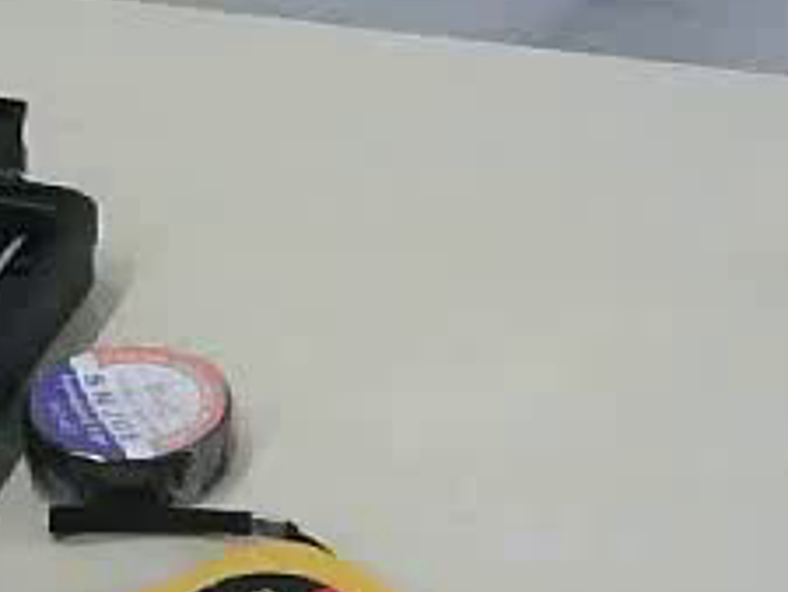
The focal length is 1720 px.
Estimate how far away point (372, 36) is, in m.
0.678
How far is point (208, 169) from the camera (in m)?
0.577
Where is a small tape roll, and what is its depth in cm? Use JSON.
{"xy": [131, 422], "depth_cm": 42.5}
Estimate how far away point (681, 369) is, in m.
0.484
